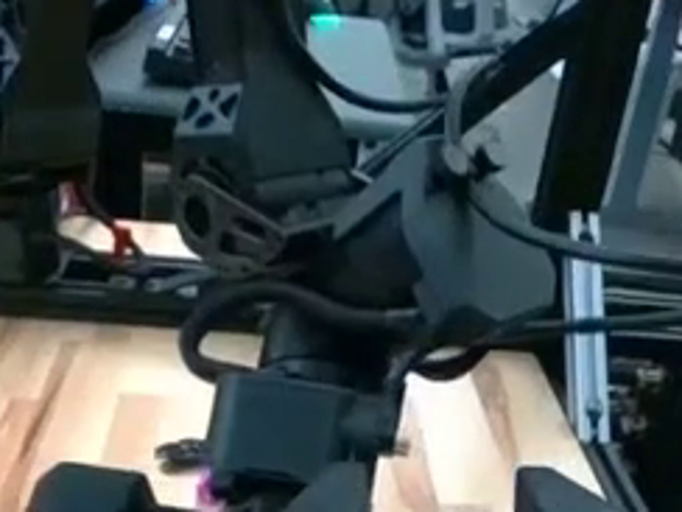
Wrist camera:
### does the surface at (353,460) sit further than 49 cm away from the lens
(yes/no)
no

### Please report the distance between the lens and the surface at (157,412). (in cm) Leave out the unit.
51.1

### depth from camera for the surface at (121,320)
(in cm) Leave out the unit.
59.8

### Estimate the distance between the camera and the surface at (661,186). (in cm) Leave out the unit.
365.0

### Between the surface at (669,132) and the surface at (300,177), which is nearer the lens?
surface at (300,177)

